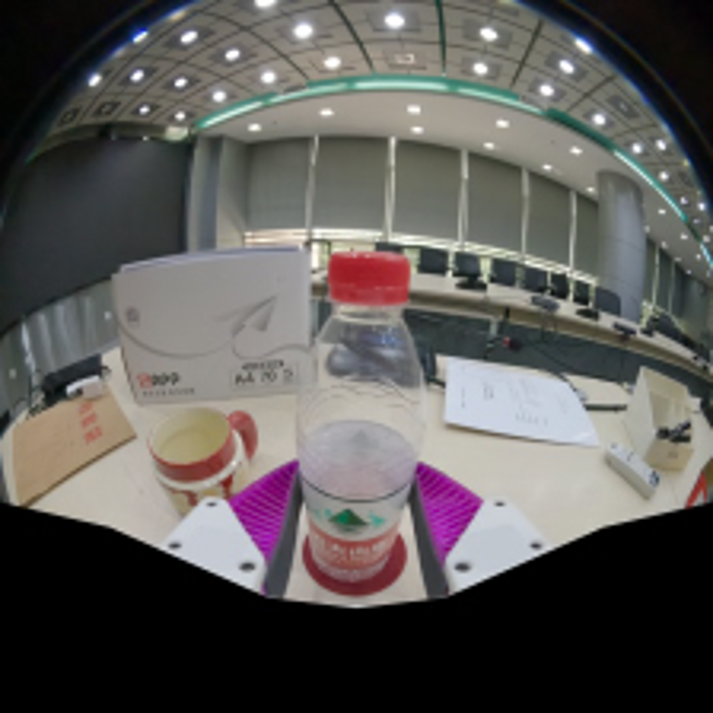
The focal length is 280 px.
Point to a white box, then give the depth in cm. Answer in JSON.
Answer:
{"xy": [211, 329], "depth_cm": 34.8}

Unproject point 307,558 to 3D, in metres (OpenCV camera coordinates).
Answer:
(-0.043, 0.171, 0.184)

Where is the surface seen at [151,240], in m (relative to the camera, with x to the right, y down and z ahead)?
(-2.927, -1.621, 2.827)

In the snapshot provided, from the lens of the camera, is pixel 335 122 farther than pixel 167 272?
Yes

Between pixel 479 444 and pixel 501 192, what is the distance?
5.492 meters

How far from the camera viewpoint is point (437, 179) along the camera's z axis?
410.1cm

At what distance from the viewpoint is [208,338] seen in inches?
13.84

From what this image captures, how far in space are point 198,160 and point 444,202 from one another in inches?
169.36

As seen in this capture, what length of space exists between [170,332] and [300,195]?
4947 millimetres

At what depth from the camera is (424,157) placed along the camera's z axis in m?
3.947

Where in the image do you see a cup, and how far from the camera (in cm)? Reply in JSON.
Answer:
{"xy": [202, 450], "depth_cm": 17.8}

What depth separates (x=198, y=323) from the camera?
1.107 ft

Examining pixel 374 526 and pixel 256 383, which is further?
pixel 256 383

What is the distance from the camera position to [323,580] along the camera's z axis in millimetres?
163

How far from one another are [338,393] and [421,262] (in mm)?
4618

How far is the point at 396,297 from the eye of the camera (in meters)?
0.099

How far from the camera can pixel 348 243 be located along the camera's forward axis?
465.9cm

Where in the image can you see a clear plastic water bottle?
[361,431]

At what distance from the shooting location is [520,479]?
0.269 metres

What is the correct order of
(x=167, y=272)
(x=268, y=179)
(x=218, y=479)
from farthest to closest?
1. (x=268, y=179)
2. (x=167, y=272)
3. (x=218, y=479)

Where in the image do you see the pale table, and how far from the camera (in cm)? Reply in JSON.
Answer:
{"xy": [558, 479], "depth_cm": 25.6}
